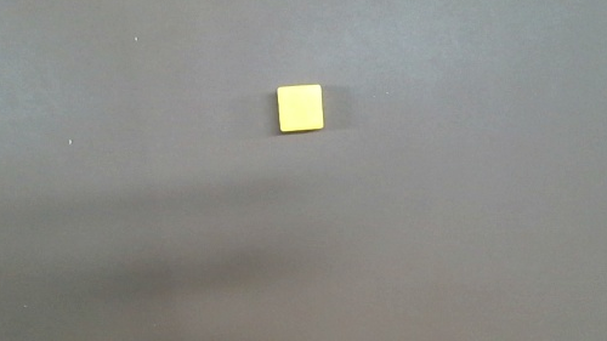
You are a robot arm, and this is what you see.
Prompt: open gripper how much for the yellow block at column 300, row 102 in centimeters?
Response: 5.1 cm

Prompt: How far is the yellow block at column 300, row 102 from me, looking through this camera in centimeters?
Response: 54.3 cm

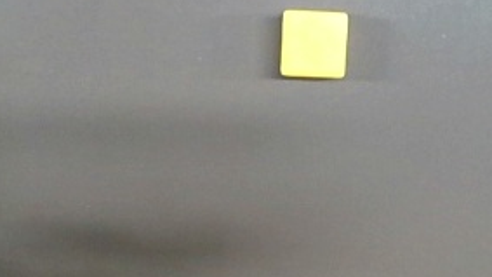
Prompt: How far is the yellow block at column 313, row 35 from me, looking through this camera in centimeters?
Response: 52.2 cm

